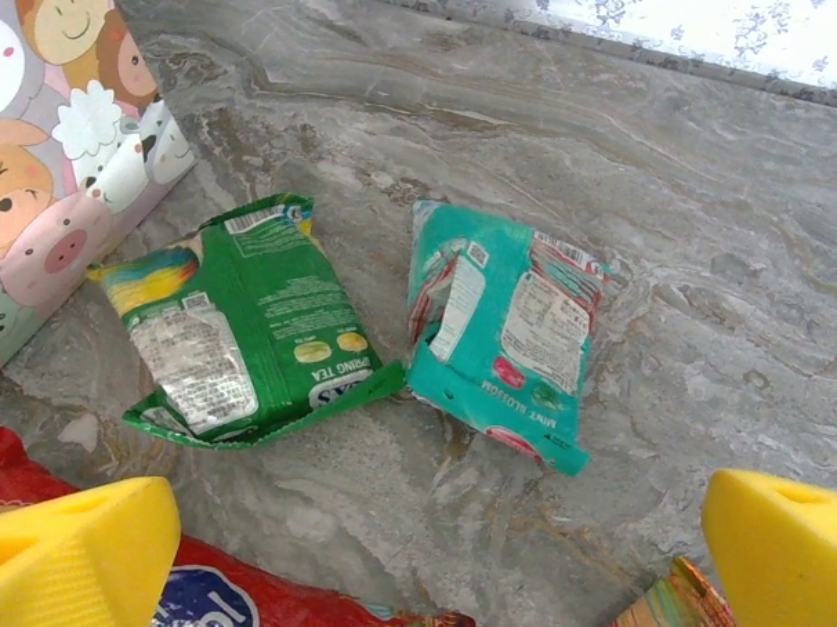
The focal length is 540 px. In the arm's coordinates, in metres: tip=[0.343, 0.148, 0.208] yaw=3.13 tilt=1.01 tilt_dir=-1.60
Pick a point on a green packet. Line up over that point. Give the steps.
Green packet: at (238, 315)
Going straight down, the gripper lands at: (430, 587)
Error right in the picture ≈ -0.095 m
Error up in the picture ≈ 0.117 m
Picture right, in the arm's axes = (cos(yaw), sin(yaw)) = (cos(3.13), sin(3.13)) = (-1.000, 0.012)
Picture up, in the arm's axes = (-sin(yaw), cos(yaw)) = (-0.012, -1.000)
Move = error right × picture right + error up × picture up = -0.095 × (-1.000, 0.012) + 0.117 × (-0.012, -1.000) = (0.094, -0.118) m
Goal = tip + move = (0.343, 0.148) + (0.094, -0.118) = (0.437, 0.030) m
Distance to move = √(0.094² + (-0.118)²) = 0.151 m
Lined up before moving (within 0.02 m)? 0.151 ≥ 0.02, so no
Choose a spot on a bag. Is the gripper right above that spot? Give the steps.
Bag: at (91, 149)
Going straight down, the gripper lands at: (430, 587)
Error right in the picture ≈ -0.179 m
Error up in the picture ≈ 0.202 m
Picture right, in the arm's axes = (cos(yaw), sin(yaw)) = (cos(3.13), sin(3.13)) = (-1.000, 0.012)
Picture up, in the arm's axes = (-sin(yaw), cos(yaw)) = (-0.012, -1.000)
Move = error right × picture right + error up × picture up = -0.179 × (-1.000, 0.012) + 0.202 × (-0.012, -1.000) = (0.177, -0.204) m
Goal = tip + move = (0.343, 0.148) + (0.177, -0.204) = (0.520, -0.056) m
Distance to move = √(0.177² + (-0.204)²) = 0.270 m
Lined up (within 0.02 m)? 0.270 ≥ 0.02, so no
